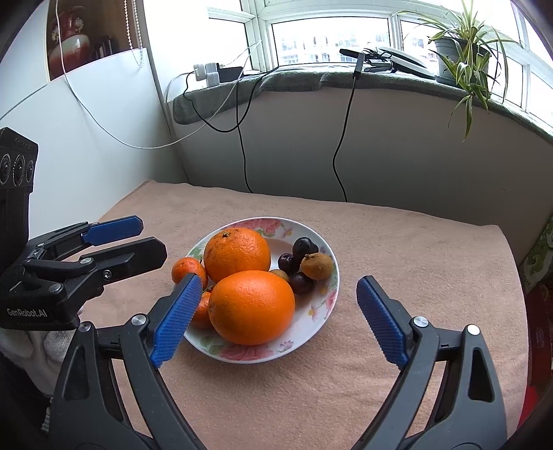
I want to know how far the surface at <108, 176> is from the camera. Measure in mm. 400 mm
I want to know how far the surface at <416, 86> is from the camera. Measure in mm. 263 mm
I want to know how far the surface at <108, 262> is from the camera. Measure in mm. 81 mm
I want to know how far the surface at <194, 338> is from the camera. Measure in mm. 163 mm
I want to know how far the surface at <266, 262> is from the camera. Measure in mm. 213 mm
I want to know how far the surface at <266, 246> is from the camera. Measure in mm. 222 mm
